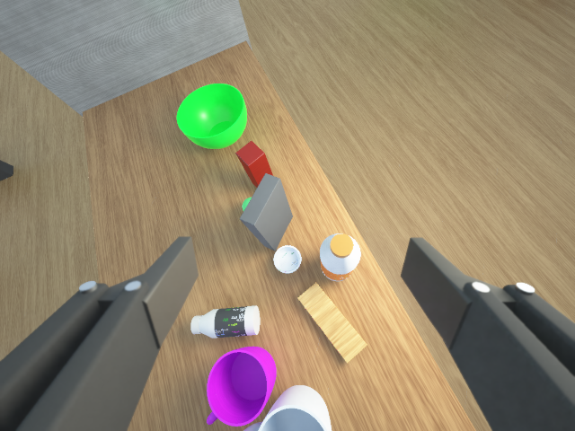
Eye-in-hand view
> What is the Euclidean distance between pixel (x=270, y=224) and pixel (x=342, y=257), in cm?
13.4
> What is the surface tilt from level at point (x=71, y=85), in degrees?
90
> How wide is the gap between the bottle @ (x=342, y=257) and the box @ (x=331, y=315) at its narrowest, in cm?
2.1
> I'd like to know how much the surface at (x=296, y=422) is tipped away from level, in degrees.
0
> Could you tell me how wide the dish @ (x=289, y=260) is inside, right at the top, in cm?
4.7
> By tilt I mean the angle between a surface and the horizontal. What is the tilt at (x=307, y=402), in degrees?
89
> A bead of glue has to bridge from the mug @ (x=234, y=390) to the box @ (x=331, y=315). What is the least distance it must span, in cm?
9.3
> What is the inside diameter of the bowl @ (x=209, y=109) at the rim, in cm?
15.1
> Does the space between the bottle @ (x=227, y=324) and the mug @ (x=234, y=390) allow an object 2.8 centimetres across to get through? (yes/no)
No
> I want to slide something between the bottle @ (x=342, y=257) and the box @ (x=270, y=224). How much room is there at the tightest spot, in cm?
8.9
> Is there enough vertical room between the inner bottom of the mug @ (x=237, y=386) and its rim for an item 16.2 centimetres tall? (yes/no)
No
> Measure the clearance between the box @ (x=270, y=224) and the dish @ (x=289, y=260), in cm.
0.7
